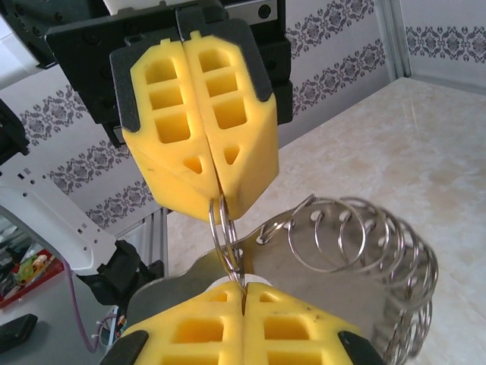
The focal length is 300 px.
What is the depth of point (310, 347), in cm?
5.8
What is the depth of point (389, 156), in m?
0.56
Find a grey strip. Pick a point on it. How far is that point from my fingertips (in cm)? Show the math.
Where the fingertips would meet: pixel (245, 298), depth ≈ 9.3 cm
Grey strip: pixel (326, 83), depth ≈ 77.5 cm
Forward = object depth − fingertip depth = 77.5 − 9.3 = 68.2 cm
Right of the fingertips ≈ 21.7 cm
Down from the fingertips ≈ -30.2 cm
Straight-line distance = √(forward² + right² + down²) = √(68.2² + 21.7² + (-30.2)²) = 77.7 cm
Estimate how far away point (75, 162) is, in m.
0.72
